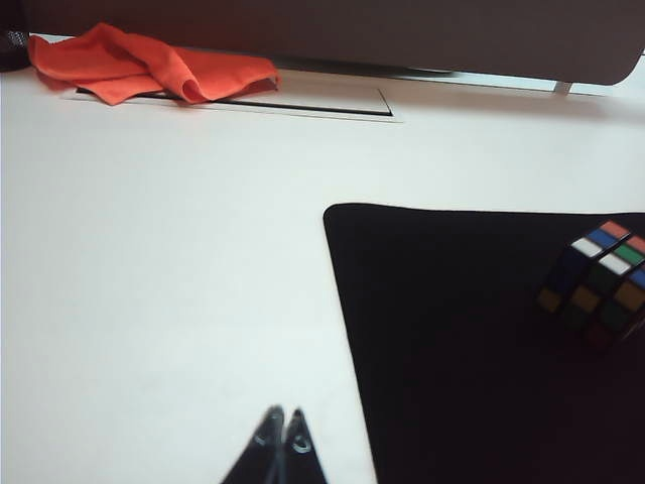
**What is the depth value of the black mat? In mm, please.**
Approx. 277mm

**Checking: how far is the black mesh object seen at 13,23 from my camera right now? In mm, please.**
Approx. 523mm

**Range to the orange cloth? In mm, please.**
Approx. 566mm

